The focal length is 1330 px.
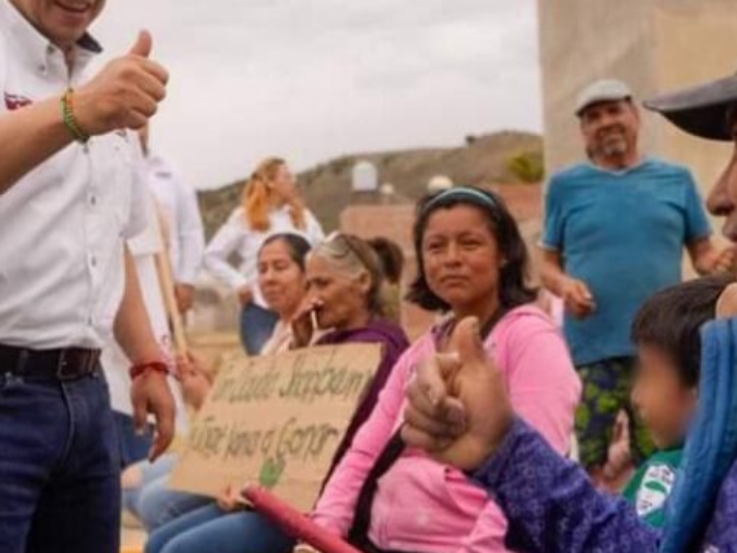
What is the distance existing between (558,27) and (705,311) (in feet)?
62.9

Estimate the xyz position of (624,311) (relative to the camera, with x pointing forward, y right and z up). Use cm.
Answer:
(565, 107, -14)

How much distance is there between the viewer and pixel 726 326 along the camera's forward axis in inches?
69.4

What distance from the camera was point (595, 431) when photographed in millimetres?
5636

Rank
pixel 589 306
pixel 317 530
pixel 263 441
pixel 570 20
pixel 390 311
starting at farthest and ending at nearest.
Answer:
pixel 570 20
pixel 589 306
pixel 390 311
pixel 263 441
pixel 317 530

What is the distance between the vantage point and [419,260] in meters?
3.74

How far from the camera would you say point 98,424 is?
278 centimetres

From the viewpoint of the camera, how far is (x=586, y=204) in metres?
5.90

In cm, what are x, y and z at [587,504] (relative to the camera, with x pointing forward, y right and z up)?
(192, 31, -32)

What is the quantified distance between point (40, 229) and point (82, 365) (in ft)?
1.04

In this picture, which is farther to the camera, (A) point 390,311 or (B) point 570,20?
(B) point 570,20

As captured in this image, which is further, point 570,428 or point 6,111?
point 570,428

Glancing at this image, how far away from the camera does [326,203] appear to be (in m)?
54.9

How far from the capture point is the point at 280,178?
293 inches

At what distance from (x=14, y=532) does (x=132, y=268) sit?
946 millimetres

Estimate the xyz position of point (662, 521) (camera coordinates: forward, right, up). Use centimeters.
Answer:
(227, 49, -41)

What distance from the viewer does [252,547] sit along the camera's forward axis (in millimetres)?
3894

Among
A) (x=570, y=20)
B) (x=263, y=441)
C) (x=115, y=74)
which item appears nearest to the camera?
(x=115, y=74)

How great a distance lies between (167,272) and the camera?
558 cm

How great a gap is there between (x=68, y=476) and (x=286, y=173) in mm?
4848

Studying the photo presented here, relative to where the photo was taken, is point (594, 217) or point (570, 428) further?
point (594, 217)

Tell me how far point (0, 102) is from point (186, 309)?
5405 mm

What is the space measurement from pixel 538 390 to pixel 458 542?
16.3 inches
